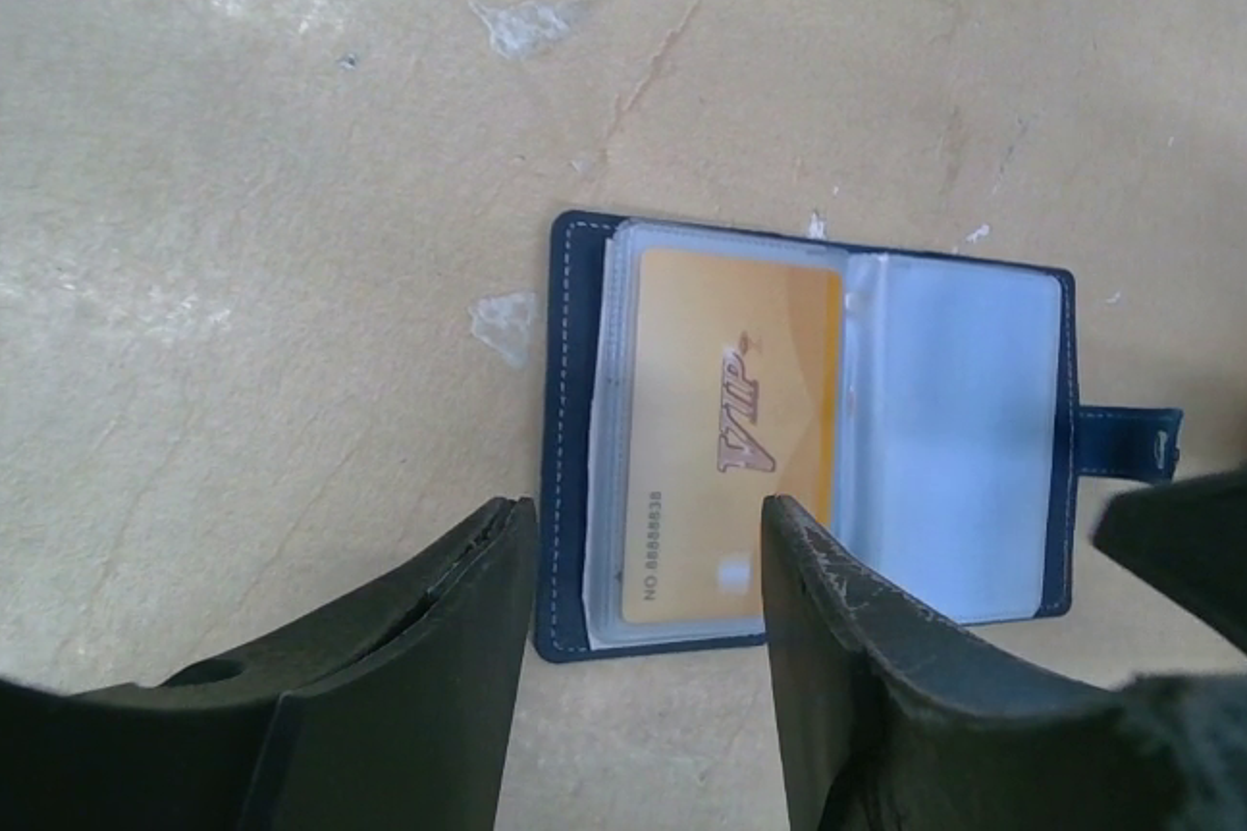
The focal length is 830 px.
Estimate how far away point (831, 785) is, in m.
0.080
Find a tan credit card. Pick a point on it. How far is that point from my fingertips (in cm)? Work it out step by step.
Where the fingertips would meet: at (645, 516), depth ≈ 14.8 cm
Tan credit card: at (735, 367), depth ≈ 19.8 cm
Ahead = object depth − fingertip depth = 19.8 − 14.8 = 5.0 cm
Right of the fingertips ≈ 1.9 cm
Down from the fingertips ≈ -2.7 cm
Straight-line distance = √(ahead² + right² + down²) = √(5.0² + 1.9² + (-2.7)²) = 6.0 cm
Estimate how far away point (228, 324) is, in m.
0.168
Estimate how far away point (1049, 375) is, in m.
0.236
